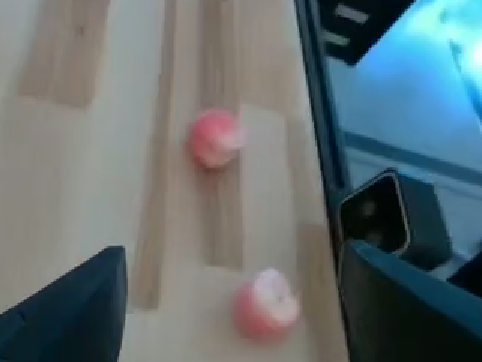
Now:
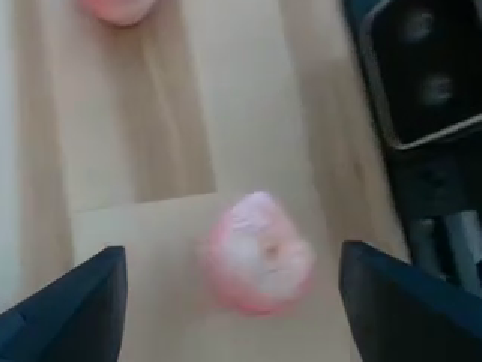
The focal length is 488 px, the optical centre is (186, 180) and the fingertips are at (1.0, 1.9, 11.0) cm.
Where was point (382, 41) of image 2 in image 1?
[346, 215]
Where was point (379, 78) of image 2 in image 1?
[342, 234]
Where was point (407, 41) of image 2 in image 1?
[361, 216]
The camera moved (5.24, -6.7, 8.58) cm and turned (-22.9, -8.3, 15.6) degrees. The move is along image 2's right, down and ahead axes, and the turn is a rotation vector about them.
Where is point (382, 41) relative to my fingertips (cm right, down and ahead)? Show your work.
In image 1: (346, 215)
Lens distortion: small
Without the rotation = (346, 215) rotated by (22.9, 8.3, -15.6) degrees = (420, -52)
Shift in y = -52 − 41 = -93 px
Pixels from centre = -52 − 180 = -232 px
Depth = (focal length × move down − pixels from centre × move ahead) ÷ shift = (488 × (-6.7) − (-232) × 8.58) ÷ (-93) = (-3269.6 − (-1990.56)) ÷ (-93) = -1279.04 ÷ (-93) = 13.8 cm
Right of the camera = (x − centre x) × depth ÷ focal length = (382 − 186) × 13.8 ÷ 488 = 5.5 cm
Down from the camera = (y − centre y) × depth ÷ focal length = (41 − 180) × 13.8 ÷ 488 = -3.9 cm
Offset = (right, down, depth) − fingertips = (5.5, -3.9, 13.8) − (1.0, 1.9, 11.0) = (4.5, -5.8, 2.8) cm
If I closed now, would that point be between the fingertips? no
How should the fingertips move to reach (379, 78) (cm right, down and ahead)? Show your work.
In image 1: (342, 234)
Lens distortion: small
Without the rotation = (342, 234) rotated by (22.9, 8.3, -15.6) degrees = (417, -27)
Shift in y = -27 − 78 = -105 px
Pixels from centre = -27 − 180 = -207 px
Depth = (focal length × move down − pixels from centre × move ahead) ÷ shift = (488 × (-6.7) − (-207) × 8.58) ÷ (-105) = (-3269.6 − (-1776.06)) ÷ (-105) = -1493.54 ÷ (-105) = 14.2 cm
Right of the camera = (x − centre x) × depth ÷ focal length = (379 − 186) × 14.2 ÷ 488 = 5.6 cm
Down from the camera = (y − centre y) × depth ÷ focal length = (78 − 180) × 14.2 ÷ 488 = -3.0 cm
Offset = (right, down, depth) − fingertips = (5.6, -3.0, 14.2) − (1.0, 1.9, 11.0) = (4.6, -4.9, 3.2) cm
If I closed now, would that point be between the fingertips? no
